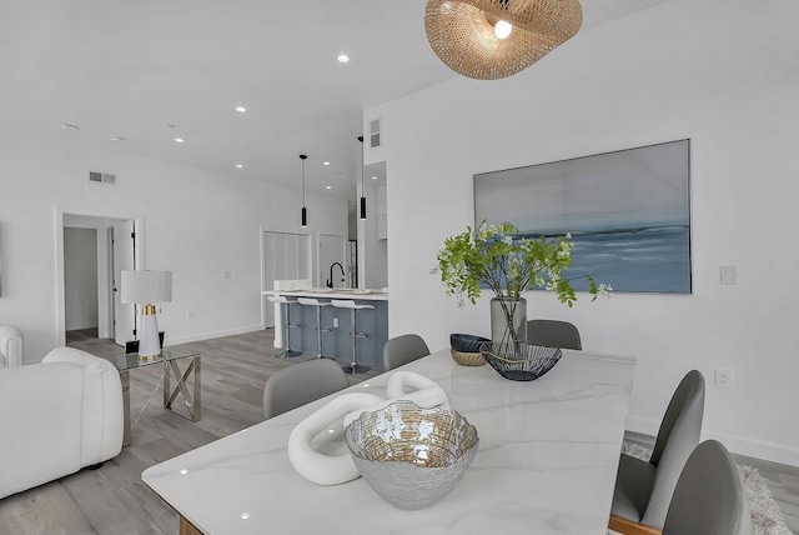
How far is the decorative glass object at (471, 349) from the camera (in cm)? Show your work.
Edges: (449, 341), (489, 341)
Real size ≈ 18.8 cm
Size in pixels = 489 - 449 = 40 px
Focal length ≈ 380 px
Depth = focal length × real size / size in pixels = 380 × 18.8 / 40 = 178.6 cm
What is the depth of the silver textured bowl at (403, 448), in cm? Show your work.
Edges: (346, 442), (479, 442)
Real size ≈ 30.9 cm
Size in pixels = 479 - 346 = 133 px
Depth = focal length × real size / size in pixels = 380 × 30.9 / 133 = 88.3 cm
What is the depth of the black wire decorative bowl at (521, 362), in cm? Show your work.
Edges: (480, 352), (561, 356)
Real size ≈ 33.2 cm
Size in pixels = √((561 - 480)² + (356 - 352)²) = 81 px
Depth = focal length × real size / size in pixels = 380 × 33.2 / 81 = 155.8 cm
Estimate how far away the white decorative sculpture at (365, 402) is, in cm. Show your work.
Edges: (298, 473), (425, 377)
Real size ≈ 38.7 cm
Size in pixels = √((425 - 298)² + (473 - 377)²) = 159 px
Depth = focal length × real size / size in pixels = 380 × 38.7 / 159 = 92.5 cm
